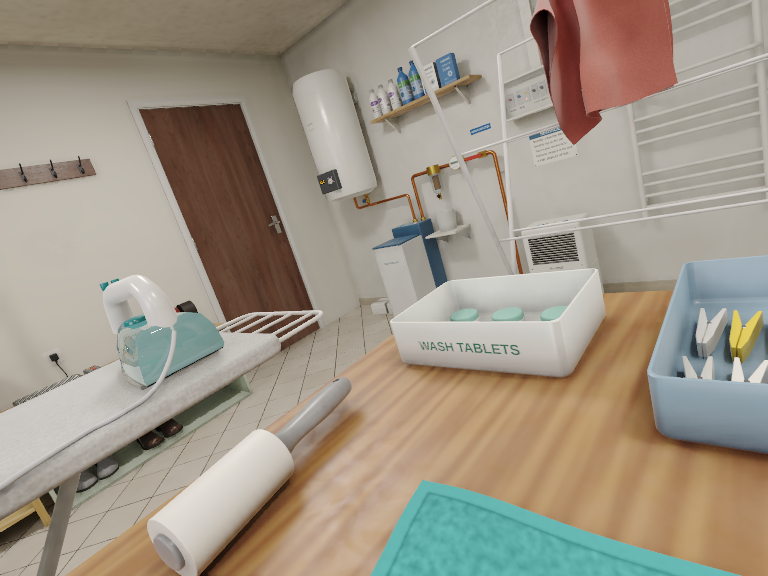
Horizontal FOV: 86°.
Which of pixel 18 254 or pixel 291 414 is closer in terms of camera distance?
pixel 291 414

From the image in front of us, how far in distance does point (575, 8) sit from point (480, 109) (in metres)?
2.18

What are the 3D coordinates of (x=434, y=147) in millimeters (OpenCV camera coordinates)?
(367, -1020, 2969)

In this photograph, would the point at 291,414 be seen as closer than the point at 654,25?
Yes

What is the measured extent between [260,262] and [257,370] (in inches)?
33.94

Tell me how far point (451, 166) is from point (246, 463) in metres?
2.73

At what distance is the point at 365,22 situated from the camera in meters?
2.95

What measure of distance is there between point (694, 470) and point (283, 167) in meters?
3.65

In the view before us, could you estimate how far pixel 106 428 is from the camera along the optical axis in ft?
1.48

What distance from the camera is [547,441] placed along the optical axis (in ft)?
1.03

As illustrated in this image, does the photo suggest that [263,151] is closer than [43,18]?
No

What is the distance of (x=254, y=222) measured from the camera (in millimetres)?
3310

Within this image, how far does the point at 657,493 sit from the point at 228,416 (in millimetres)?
2623

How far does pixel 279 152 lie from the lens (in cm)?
352.2

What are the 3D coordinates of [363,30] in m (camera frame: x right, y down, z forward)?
(-0.149, -1.876, 2.979)

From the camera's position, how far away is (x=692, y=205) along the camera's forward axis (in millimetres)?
2157

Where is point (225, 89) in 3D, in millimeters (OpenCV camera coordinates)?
(-1237, -1550, 3192)

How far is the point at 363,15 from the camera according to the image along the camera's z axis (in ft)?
9.63

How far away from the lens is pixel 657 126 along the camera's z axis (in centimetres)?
207.2

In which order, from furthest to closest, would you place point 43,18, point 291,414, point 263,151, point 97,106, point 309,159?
point 309,159
point 263,151
point 97,106
point 43,18
point 291,414

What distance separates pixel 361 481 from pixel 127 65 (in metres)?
3.32

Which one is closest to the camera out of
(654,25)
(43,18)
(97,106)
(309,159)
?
(654,25)

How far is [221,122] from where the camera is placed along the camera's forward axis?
3.15 metres
